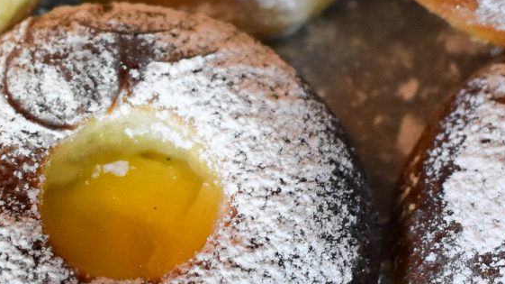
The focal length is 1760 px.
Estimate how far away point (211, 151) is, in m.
0.398
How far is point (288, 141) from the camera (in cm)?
40.0
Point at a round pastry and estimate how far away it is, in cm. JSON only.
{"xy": [132, 254], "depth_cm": 39.7}
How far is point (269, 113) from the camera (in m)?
0.404
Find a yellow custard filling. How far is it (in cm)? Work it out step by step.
Pixel: (126, 206)
Endpoints: (43, 189), (215, 224)
Size in the image = √((215 - 43)² + (224 - 189)²) = 176 px
Actual size ≈ 4.0 cm
Depth = focal length × actual size / size in the image = 1760 × 4.0 / 176 = 40.0 cm
